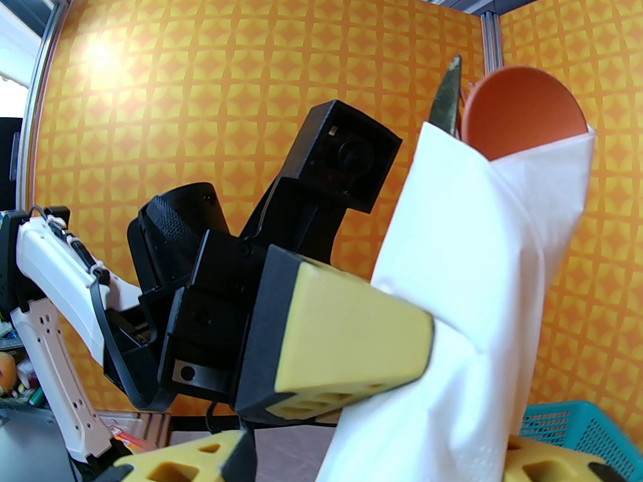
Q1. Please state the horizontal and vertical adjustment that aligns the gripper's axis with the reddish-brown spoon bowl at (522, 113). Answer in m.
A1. To line the gripper up with the reddish-brown spoon bowl at (522, 113) in its own frame, it should move 0.046 meters right and 0.081 meters up.

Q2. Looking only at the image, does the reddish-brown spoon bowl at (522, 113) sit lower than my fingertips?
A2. No.

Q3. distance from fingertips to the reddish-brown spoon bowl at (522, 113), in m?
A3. The fingertips are 0.102 meters from the reddish-brown spoon bowl at (522, 113).

